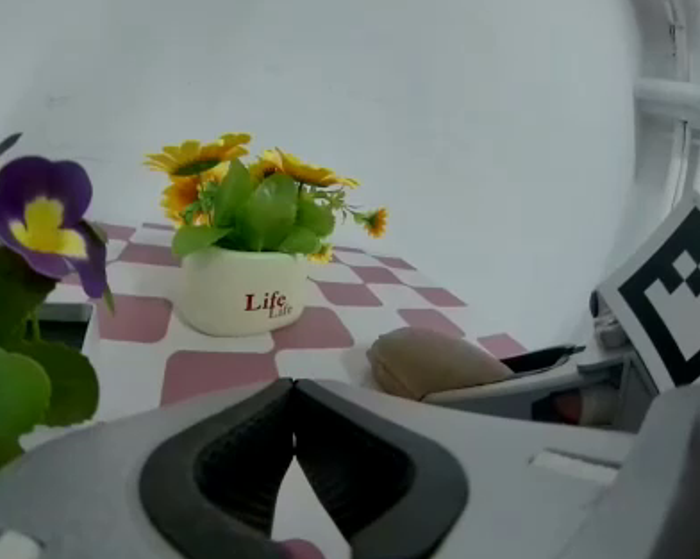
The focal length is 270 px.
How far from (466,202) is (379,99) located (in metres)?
0.37

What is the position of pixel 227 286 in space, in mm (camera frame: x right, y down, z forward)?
(-92, 7, 191)

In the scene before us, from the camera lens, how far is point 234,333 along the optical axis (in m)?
0.21

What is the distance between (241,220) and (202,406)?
146 mm

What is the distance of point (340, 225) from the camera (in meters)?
0.55

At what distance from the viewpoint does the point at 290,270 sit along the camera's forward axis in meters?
0.22

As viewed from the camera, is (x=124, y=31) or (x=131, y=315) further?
(x=124, y=31)

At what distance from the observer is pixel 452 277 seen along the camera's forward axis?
805mm

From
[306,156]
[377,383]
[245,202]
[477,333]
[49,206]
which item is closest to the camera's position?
[49,206]

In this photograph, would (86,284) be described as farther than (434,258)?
No

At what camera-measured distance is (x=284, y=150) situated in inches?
17.25

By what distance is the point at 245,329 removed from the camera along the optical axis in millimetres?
214

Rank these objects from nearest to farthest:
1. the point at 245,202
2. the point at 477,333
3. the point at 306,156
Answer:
1. the point at 245,202
2. the point at 477,333
3. the point at 306,156

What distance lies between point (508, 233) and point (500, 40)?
0.57m

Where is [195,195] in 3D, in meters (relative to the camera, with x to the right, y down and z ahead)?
(-0.145, -0.079, 0.220)

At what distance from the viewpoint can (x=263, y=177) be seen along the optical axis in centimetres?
21.4

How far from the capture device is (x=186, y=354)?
0.18 m

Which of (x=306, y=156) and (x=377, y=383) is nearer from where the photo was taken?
(x=377, y=383)

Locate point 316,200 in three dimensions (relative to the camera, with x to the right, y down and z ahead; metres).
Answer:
(-0.029, -0.071, 0.236)

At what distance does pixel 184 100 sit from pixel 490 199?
792 millimetres

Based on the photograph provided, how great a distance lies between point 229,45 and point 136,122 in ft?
0.66

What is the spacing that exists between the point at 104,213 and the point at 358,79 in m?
0.53

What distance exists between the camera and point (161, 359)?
0.529 ft
